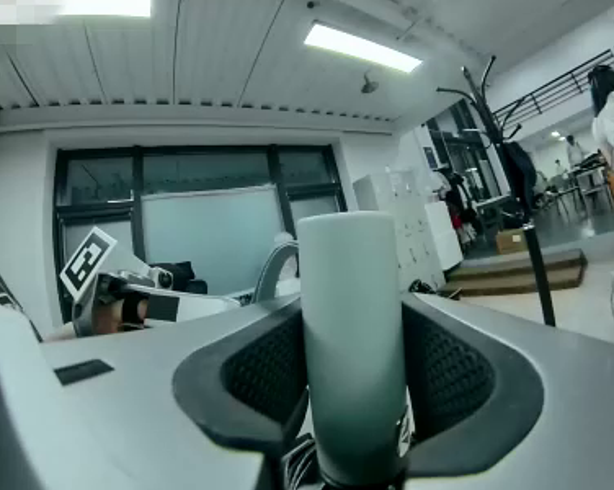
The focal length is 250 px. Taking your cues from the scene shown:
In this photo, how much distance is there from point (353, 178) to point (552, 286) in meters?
2.806

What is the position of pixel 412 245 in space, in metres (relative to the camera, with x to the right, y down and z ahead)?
(1.375, 0.056, 3.095)

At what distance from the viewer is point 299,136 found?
10.163ft

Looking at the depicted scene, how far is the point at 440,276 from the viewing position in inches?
126.46

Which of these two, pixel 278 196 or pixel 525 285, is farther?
pixel 278 196

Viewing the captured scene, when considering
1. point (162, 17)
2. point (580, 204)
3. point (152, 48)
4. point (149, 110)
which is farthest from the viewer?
point (580, 204)

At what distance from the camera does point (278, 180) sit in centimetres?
320.8

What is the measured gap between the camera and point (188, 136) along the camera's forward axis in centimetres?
256.3

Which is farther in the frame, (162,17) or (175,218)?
(175,218)

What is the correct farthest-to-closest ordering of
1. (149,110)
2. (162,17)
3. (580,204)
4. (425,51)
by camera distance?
(580,204), (149,110), (425,51), (162,17)

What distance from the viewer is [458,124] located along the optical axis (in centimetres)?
533.1

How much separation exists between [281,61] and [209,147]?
4.848ft

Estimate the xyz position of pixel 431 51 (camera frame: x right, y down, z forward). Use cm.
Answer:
(132.3, -207.2, 187.8)

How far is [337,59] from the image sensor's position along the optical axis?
1.968m

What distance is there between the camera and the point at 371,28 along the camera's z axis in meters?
1.555

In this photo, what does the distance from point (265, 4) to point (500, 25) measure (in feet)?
8.179

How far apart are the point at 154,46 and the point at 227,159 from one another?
163.7 cm

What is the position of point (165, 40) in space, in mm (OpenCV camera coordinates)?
(-1207, -1471, 1406)

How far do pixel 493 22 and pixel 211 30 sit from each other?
280.0cm

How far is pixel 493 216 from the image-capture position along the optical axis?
3.299 meters

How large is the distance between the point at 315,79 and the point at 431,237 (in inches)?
103.55

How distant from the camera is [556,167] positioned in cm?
428.8

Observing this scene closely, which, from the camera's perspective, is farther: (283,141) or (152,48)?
(283,141)
